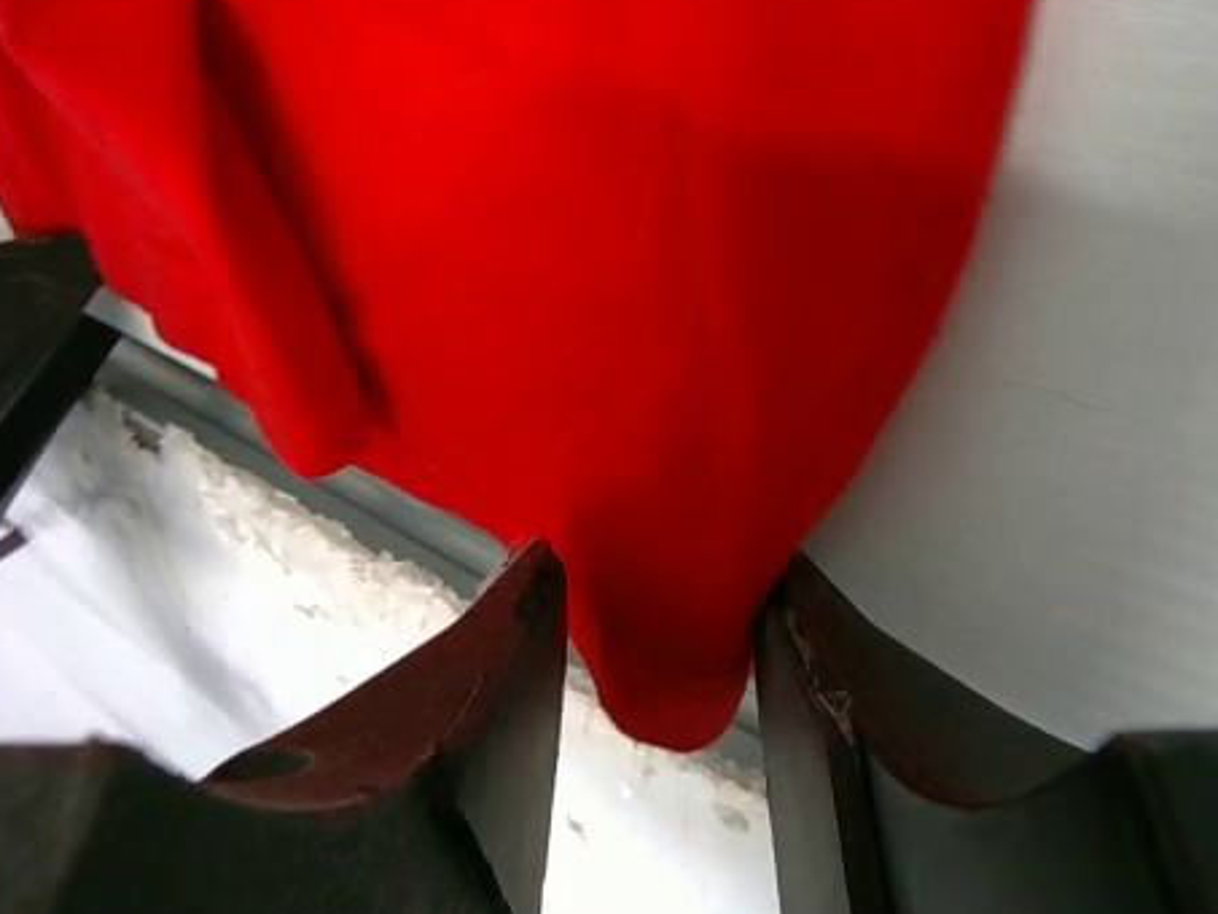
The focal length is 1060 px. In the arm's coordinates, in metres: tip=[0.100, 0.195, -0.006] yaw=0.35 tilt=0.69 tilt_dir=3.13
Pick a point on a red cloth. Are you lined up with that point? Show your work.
Red cloth: at (525, 100)
Spot straight below the gripper: (657, 562)
Offset right in the image ≈ -0.020 m
Offset up in the image ≈ 0.062 m
Image right, in the arm's axes = (cos(yaw), sin(yaw)) = (cos(0.35), sin(0.35)) = (0.939, 0.343)
Image up, in the arm's axes = (-sin(yaw), cos(yaw)) = (-0.343, 0.939)
Move = offset right × image right + offset up × image up = -0.020 × (0.939, 0.343) + 0.062 × (-0.343, 0.939) = (-0.040, 0.051) m
Target = tip + move = (0.100, 0.195) + (-0.040, 0.051) = (0.060, 0.246) m
Distance to move = √((-0.040)² + 0.051²) = 0.065 m
Lined up (within 0.02 m)? 0.065 ≥ 0.02, so no
